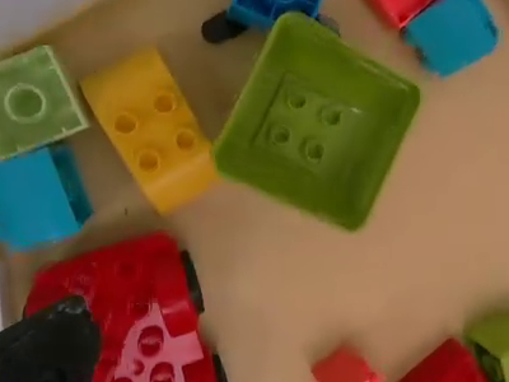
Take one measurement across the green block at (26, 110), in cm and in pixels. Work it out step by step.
Real span ≈ 3.2 cm
Opposite edges: (4, 60), (41, 144)
Span in the image = √((41 − 4)² + (144 − 60)²) = 92 px
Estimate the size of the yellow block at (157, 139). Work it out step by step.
Real span ≈ 6.1 cm
Opposite edges: (116, 66), (191, 199)
Span in the image = √((191 − 116)² + (199 − 66)²) = 153 px
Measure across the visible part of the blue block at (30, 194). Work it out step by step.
Real span ≈ 3.2 cm
Opposite edges: (17, 155), (46, 242)
Span in the image = √((46 − 17)² + (242 − 155)²) = 92 px
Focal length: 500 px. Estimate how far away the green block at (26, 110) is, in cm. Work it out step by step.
Distance = focal length × real span / span in the image = 500 × 3.2 / 92 = 17.4 cm
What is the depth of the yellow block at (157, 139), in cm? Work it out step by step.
Distance = focal length × real span / span in the image = 500 × 6.1 / 153 = 19.9 cm
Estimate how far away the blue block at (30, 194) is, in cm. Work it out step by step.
Distance = focal length × real span / span in the image = 500 × 3.2 / 92 = 17.4 cm
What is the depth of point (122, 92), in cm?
19.1
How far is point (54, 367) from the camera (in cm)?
8.1
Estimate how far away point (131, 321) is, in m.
0.19
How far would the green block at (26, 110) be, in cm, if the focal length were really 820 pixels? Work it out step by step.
Distance = focal length × real span / span in the image = 820 × 3.2 / 92 = 28.5 cm
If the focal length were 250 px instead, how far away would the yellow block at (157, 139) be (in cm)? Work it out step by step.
Distance = focal length × real span / span in the image = 250 × 6.1 / 153 = 10.0 cm
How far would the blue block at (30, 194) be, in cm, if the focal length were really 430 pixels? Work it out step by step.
Distance = focal length × real span / span in the image = 430 × 3.2 / 92 = 15.0 cm
